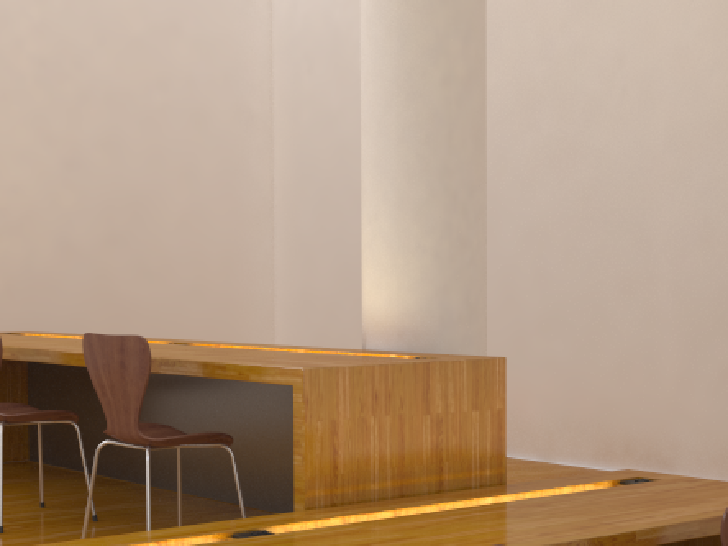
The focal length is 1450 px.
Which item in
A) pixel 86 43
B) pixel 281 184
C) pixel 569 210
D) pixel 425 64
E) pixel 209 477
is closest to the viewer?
pixel 425 64

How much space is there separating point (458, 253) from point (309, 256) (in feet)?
10.8

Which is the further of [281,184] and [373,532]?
[281,184]

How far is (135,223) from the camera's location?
305 inches

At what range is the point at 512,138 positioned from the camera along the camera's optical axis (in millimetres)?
6839

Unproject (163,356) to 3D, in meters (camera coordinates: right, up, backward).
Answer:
(-0.63, -0.26, -4.52)

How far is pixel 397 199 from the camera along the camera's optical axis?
15.8 ft

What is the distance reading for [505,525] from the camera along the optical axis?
3614mm

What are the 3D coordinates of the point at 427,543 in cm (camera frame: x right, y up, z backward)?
(15, -63, -337)

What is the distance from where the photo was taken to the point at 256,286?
824cm

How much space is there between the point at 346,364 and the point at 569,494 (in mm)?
743

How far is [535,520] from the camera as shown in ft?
12.1

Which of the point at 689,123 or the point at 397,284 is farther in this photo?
the point at 689,123

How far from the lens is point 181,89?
7.93 m

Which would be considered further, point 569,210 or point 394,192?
point 569,210

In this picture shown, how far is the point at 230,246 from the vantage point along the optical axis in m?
8.13

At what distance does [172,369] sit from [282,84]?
4083 mm

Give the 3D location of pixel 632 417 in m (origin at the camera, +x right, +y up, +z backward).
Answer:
(1.15, -0.62, -6.28)

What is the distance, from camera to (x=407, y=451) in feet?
13.5

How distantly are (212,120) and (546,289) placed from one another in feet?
7.75

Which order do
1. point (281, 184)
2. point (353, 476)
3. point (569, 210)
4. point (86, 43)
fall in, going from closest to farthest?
1. point (353, 476)
2. point (569, 210)
3. point (86, 43)
4. point (281, 184)

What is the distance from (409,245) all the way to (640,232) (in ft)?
5.81

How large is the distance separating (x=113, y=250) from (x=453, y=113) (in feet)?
10.8
